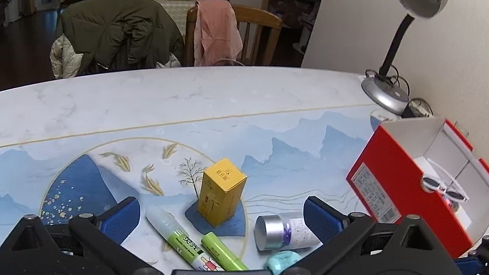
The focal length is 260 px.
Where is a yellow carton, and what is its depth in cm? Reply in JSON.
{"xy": [223, 182], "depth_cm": 24.0}
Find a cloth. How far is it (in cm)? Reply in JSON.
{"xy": [218, 40], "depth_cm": 108.6}
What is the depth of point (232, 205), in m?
0.266
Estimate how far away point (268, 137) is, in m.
0.416
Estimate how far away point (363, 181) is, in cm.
33.1
